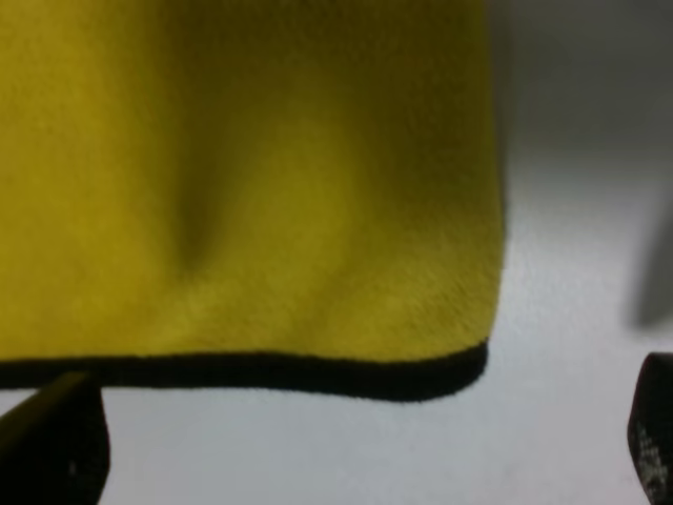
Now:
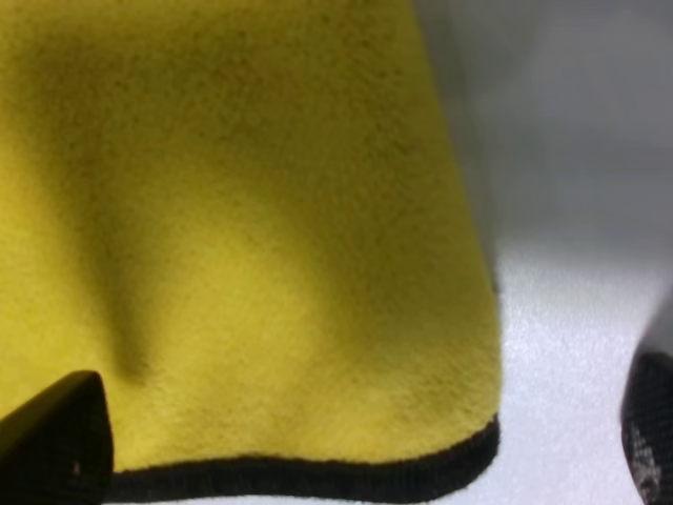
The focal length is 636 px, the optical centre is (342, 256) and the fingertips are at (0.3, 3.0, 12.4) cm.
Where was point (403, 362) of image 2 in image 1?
[419, 276]
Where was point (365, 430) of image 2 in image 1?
[377, 333]
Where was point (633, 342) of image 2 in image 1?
[623, 283]
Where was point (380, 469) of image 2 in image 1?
[384, 369]
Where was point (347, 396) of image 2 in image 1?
[366, 301]
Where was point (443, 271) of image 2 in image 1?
[465, 200]
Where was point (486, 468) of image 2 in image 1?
[473, 382]
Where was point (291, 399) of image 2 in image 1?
[313, 303]
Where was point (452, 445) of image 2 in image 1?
[449, 354]
